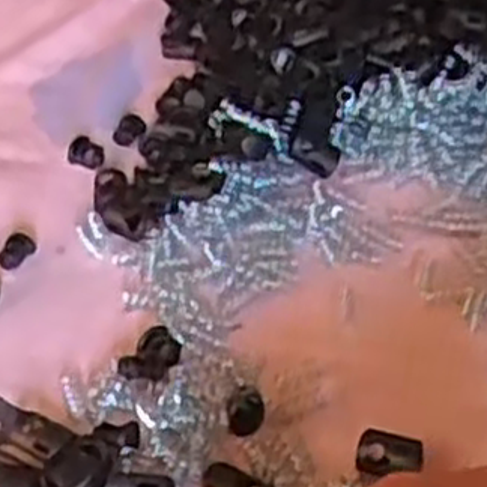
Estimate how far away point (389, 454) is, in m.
0.320
